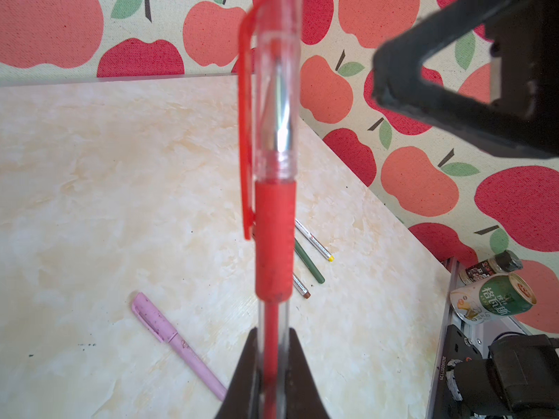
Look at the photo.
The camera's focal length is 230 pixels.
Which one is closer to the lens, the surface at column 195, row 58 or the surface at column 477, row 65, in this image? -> the surface at column 477, row 65
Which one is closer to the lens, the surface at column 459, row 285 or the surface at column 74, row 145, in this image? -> the surface at column 74, row 145
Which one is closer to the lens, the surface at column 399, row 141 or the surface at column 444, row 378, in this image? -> the surface at column 444, row 378
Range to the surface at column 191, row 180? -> approx. 37 cm
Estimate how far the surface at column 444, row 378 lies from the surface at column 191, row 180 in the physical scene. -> approx. 50 cm
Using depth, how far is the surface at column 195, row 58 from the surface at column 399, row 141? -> approx. 53 cm
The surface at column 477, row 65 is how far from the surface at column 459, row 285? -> approx. 43 cm
